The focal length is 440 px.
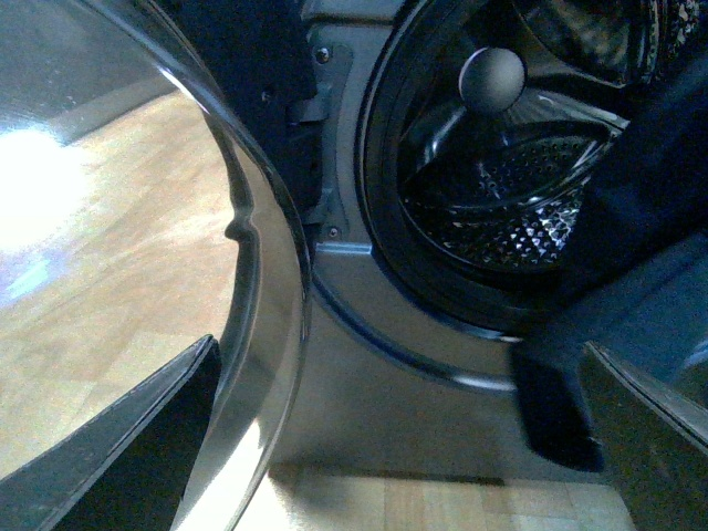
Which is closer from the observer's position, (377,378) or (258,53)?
(258,53)

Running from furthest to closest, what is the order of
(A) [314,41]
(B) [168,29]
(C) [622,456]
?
(A) [314,41]
(B) [168,29]
(C) [622,456]

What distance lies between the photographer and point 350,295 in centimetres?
45.3

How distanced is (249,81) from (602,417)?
23.2 centimetres

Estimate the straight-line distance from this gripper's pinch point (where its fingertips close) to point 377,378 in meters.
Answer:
0.42

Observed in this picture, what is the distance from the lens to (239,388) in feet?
0.84

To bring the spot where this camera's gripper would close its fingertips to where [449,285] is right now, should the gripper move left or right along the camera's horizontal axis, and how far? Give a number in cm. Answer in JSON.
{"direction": "right", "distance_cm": 9.2}

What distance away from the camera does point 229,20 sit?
0.22 meters

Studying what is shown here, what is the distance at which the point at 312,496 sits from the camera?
24.50 inches

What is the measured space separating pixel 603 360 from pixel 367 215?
12.83 inches

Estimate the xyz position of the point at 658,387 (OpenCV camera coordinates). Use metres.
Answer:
(0.056, 0.021, 0.080)

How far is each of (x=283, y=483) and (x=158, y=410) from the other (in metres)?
0.64

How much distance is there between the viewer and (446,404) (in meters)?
0.53

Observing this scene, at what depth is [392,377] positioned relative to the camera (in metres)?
0.51

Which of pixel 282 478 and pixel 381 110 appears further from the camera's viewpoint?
pixel 282 478

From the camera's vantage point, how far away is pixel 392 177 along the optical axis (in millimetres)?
390

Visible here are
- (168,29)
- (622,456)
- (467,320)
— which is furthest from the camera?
(467,320)

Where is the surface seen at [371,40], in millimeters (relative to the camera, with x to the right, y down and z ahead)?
(13, -168, 319)

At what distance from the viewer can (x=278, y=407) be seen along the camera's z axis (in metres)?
0.25

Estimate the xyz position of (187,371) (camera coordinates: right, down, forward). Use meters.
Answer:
(-0.031, 0.019, 0.082)

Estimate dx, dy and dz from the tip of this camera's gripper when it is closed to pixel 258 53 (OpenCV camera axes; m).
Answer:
(-0.064, -0.141, 0.145)

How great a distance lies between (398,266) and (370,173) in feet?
0.34

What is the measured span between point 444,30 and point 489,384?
14.53 inches

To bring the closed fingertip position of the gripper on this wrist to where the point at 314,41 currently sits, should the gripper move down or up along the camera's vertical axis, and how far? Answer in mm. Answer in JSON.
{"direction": "up", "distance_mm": 186}

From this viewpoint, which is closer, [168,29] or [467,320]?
[168,29]

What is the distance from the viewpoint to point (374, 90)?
339 millimetres

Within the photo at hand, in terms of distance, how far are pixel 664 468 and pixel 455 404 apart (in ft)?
1.56
